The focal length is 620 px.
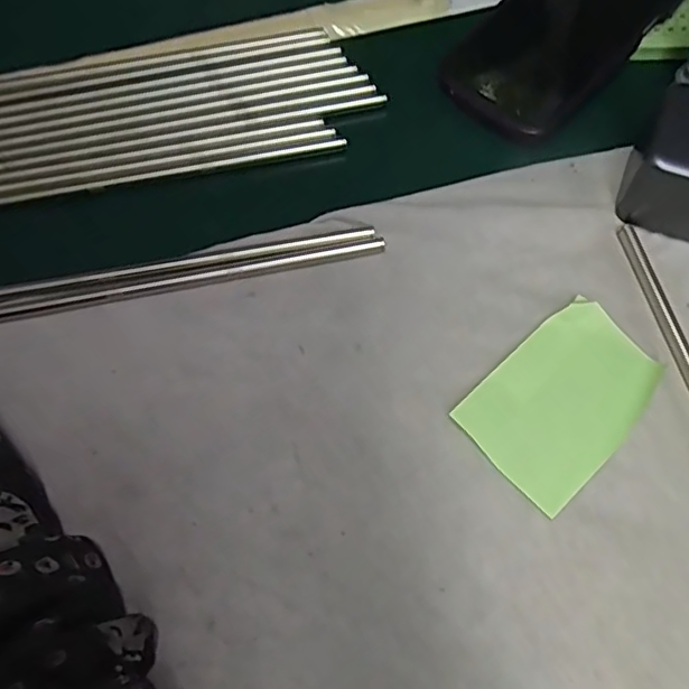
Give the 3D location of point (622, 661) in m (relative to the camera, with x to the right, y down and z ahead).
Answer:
(0.114, 0.130, 0.246)

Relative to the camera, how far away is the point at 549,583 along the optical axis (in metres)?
0.259

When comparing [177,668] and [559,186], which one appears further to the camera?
[559,186]

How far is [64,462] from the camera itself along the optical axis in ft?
0.983

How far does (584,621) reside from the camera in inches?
9.95

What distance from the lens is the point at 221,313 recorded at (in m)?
0.325

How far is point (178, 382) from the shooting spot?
308 mm

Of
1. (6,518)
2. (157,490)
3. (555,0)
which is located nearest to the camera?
(6,518)

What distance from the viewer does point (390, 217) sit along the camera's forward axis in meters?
0.335

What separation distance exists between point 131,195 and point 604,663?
338mm

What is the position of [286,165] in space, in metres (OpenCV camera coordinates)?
(-0.033, -0.103, 0.368)

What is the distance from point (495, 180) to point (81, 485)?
0.260 m

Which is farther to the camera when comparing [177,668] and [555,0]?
[555,0]

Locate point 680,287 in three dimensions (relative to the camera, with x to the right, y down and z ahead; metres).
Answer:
(0.169, -0.028, 0.308)

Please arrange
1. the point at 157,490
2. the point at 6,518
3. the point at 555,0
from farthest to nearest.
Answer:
the point at 555,0 > the point at 157,490 > the point at 6,518

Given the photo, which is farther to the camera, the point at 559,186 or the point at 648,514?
the point at 559,186

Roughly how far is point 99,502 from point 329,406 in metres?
0.115

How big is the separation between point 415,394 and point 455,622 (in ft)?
0.330

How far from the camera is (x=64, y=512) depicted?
0.292m

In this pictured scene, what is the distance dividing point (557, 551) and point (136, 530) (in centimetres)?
18.9

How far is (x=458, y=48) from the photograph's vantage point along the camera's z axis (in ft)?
1.205

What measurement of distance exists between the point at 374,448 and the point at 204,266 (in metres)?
0.132

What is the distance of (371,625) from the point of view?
261mm
